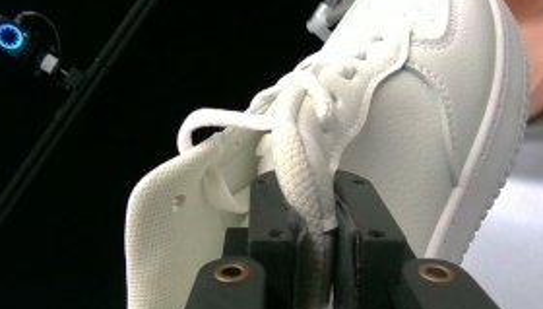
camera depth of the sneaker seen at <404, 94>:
137 mm
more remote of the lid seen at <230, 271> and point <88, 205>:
lid not visible
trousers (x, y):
not in the image
